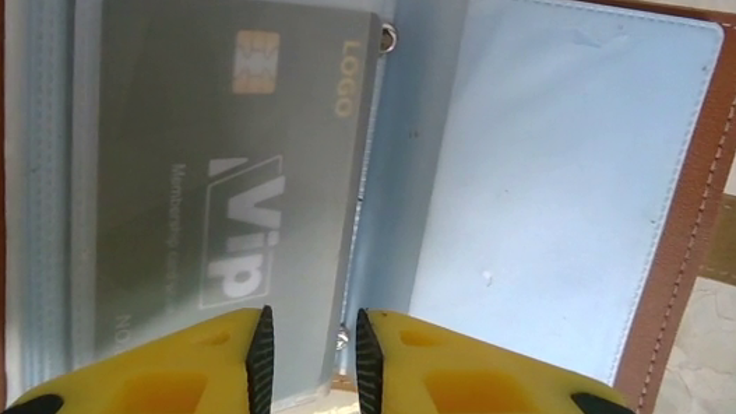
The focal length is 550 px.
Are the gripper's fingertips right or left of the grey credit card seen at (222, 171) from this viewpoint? Right.
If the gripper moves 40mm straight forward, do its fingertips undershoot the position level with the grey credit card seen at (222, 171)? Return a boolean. False
